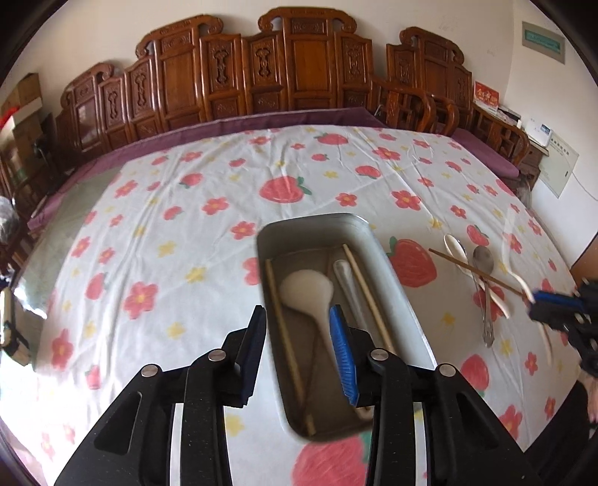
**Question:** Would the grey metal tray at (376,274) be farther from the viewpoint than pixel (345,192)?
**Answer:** no

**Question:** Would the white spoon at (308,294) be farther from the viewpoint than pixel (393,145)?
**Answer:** no

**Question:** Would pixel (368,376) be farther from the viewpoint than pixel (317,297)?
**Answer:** no

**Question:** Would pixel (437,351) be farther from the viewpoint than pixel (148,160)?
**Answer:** no

